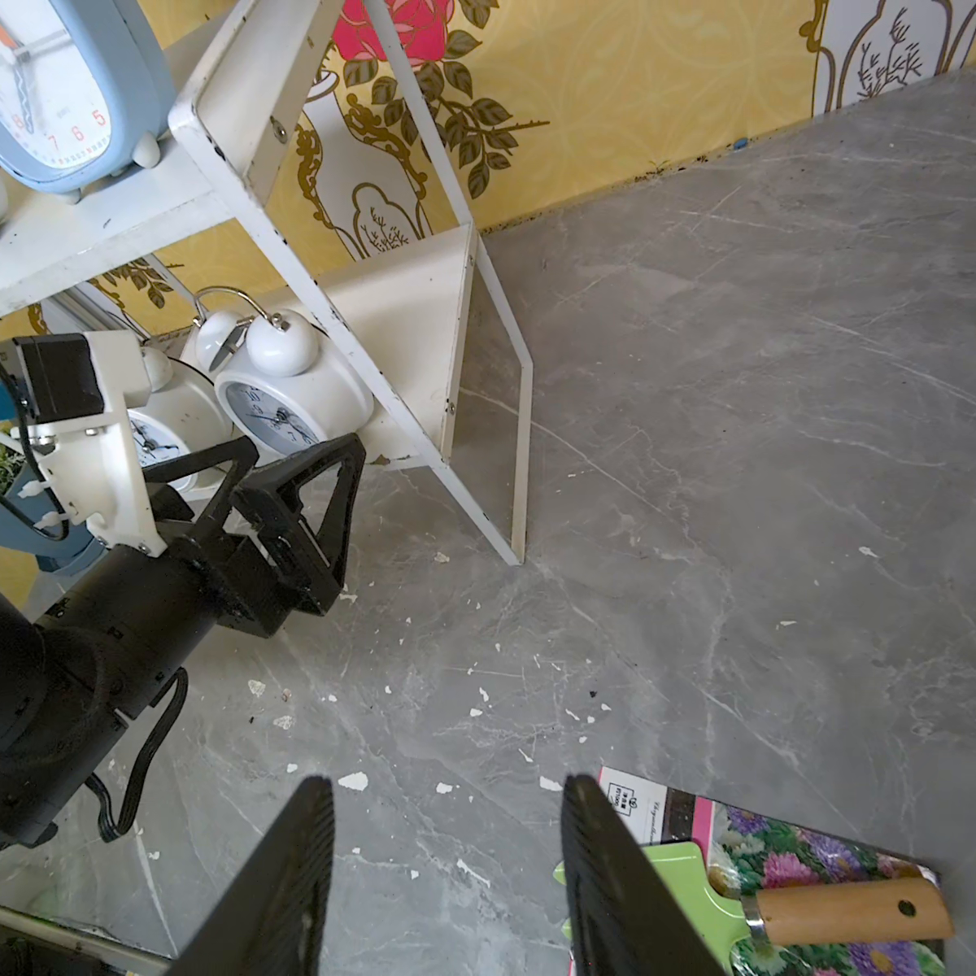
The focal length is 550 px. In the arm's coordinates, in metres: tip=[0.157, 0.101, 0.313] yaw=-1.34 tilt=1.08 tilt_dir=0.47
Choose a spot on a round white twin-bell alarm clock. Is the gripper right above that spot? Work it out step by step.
Round white twin-bell alarm clock: at (296, 398)
Spot straight below the gripper: (648, 846)
Gap right in the image ~ -0.120 m
Gap up in the image ~ 0.192 m
Image right, in the arm's axes = (cos(yaw), sin(yaw)) = (cos(-1.34), sin(-1.34)) = (0.229, -0.973)
Image up, in the arm's axes = (-sin(yaw), cos(yaw)) = (0.973, 0.229)
Move = gap right * image right + gap up * image up = -0.120 * (0.229, -0.973) + 0.192 * (0.973, 0.229) = (0.159, 0.161) m
New position = tip + move = (0.157, 0.101) + (0.159, 0.161) = (0.316, 0.262) m
Distance to move = sqrt(0.159**2 + 0.161**2) = 0.226 m
Lined up (within 0.02 m)? 0.226 >= 0.02, so no
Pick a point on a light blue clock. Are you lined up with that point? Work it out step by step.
Light blue clock: at (52, 72)
Spot straight below the gripper: (648, 846)
Gap right in the image ~ -0.142 m
Gap up in the image ~ 0.245 m
Image right, in the arm's axes = (cos(yaw), sin(yaw)) = (cos(-1.34), sin(-1.34)) = (0.229, -0.973)
Image up, in the arm's axes = (-sin(yaw), cos(yaw)) = (0.973, 0.229)
Move = gap right * image right + gap up * image up = -0.142 * (0.229, -0.973) + 0.245 * (0.973, 0.229) = (0.206, 0.194) m
New position = tip + move = (0.157, 0.101) + (0.206, 0.194) = (0.363, 0.295) m
Distance to move = sqrt(0.206**2 + 0.194**2) = 0.283 m
Lined up (within 0.02 m)? 0.283 >= 0.02, so no
